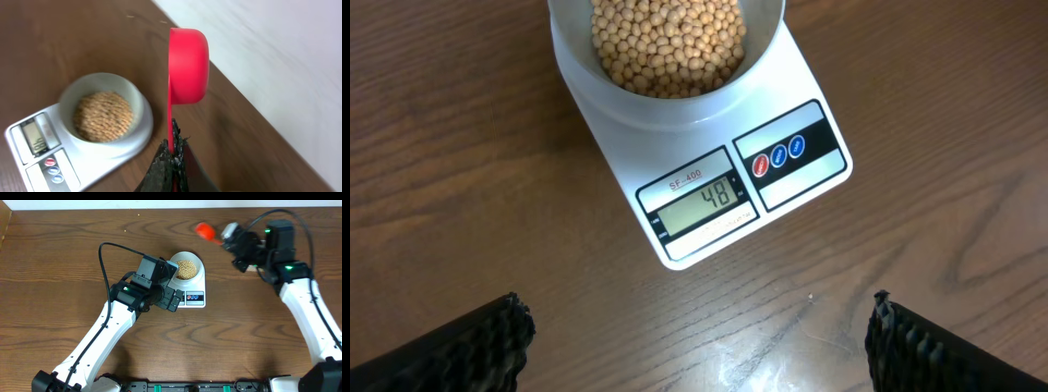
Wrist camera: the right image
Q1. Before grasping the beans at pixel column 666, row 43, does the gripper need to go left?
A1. yep

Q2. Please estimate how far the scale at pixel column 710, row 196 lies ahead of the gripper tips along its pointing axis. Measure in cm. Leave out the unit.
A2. 14.3

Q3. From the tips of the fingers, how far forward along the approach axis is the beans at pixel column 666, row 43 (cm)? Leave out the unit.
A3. 15.1

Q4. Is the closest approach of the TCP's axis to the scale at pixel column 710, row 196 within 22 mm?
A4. nope

